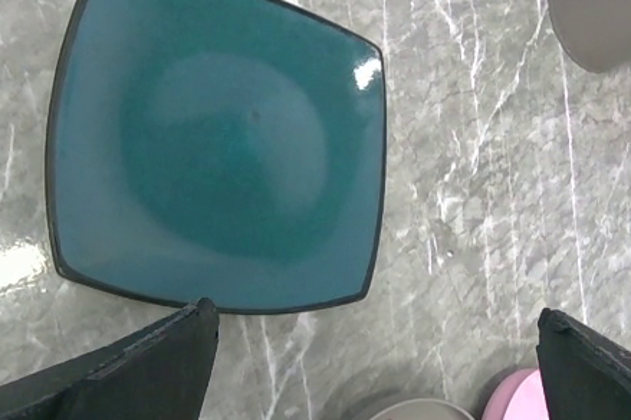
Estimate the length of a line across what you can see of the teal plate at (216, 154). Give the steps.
Real size ≈ 18.5 cm
Edges: (49, 113), (382, 169)
Size in the image = √((382 - 49)² + (169 - 113)²) = 338 px
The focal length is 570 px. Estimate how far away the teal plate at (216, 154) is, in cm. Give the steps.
Distance = focal length · real size / size in the image = 570 · 18.5 / 338 = 31.2 cm
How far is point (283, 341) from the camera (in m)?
0.341
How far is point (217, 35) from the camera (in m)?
0.318
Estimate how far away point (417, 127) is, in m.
0.407
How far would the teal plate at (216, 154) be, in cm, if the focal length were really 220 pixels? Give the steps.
Distance = focal length · real size / size in the image = 220 · 18.5 / 338 = 12.0 cm
